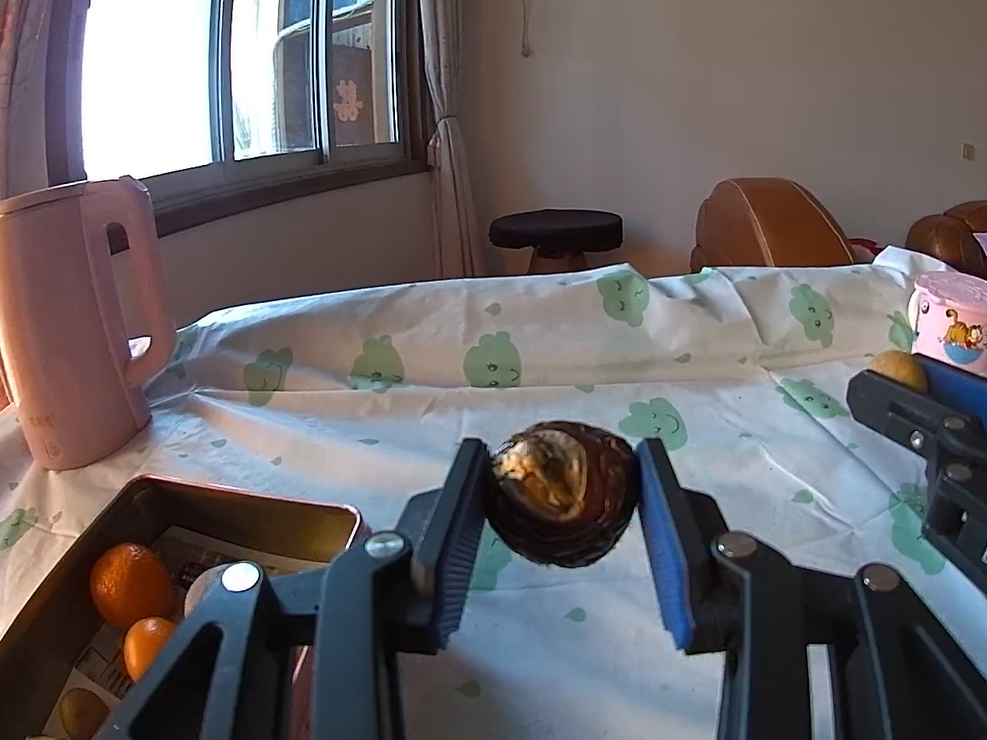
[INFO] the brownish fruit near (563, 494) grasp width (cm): 3.3
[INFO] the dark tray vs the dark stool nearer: dark tray
